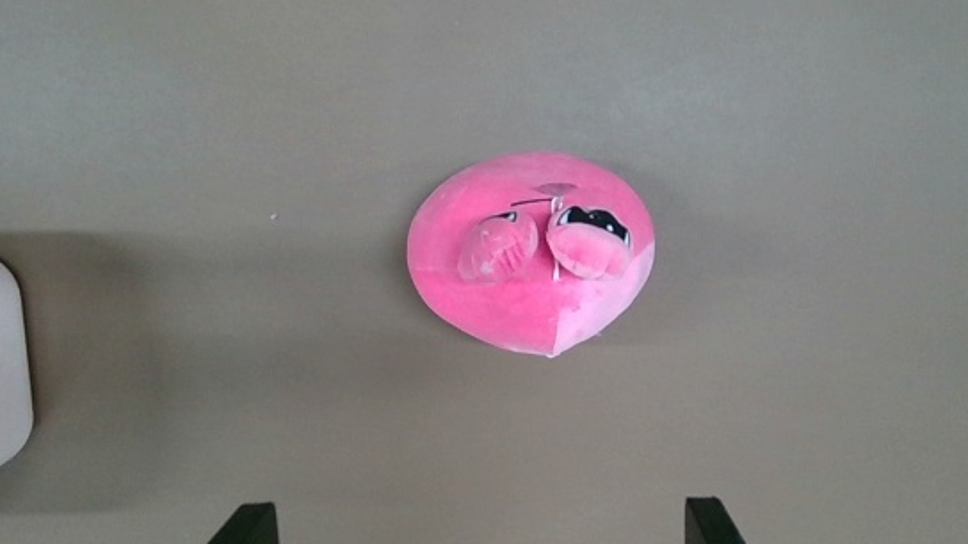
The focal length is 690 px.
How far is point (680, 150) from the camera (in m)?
0.602
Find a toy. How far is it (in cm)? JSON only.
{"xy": [531, 249], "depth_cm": 44.1}
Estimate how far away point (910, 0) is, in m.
0.587
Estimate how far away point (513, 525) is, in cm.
65.1
